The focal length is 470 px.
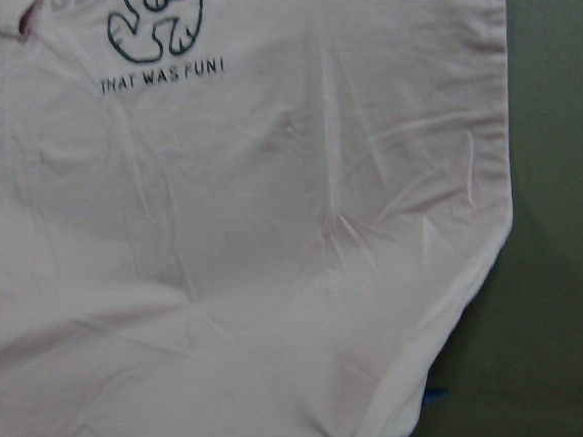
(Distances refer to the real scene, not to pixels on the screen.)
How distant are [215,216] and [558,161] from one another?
0.219m

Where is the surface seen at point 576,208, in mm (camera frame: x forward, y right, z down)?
(261, 161, -6)

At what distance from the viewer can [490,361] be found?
27.3 cm

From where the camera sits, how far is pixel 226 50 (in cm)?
33.5

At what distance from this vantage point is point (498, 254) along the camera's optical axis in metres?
0.274

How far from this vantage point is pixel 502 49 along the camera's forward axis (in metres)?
0.276

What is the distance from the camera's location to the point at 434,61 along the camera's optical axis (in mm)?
289

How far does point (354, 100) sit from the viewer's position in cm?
30.5

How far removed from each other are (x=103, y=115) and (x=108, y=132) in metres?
0.015

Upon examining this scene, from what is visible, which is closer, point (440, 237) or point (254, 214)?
point (440, 237)

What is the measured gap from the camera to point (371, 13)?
11.93 inches

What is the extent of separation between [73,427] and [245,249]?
0.593 feet

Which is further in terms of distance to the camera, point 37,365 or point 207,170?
point 37,365

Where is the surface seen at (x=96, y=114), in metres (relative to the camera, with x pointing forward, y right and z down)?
(0.374, -0.153, -0.081)

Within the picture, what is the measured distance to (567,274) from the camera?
0.261 meters

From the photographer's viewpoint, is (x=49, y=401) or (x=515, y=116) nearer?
(x=515, y=116)

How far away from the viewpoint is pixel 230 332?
324 millimetres

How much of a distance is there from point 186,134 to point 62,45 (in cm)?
14.1

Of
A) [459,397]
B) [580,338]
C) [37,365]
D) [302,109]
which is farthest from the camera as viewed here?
[37,365]

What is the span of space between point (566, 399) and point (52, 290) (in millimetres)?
364

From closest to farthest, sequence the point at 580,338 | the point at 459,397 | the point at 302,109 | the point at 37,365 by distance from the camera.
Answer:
the point at 580,338
the point at 459,397
the point at 302,109
the point at 37,365

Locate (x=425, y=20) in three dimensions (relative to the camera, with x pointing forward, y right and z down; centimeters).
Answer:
(29.2, 8.3, -12.3)

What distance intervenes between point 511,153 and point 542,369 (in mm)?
126
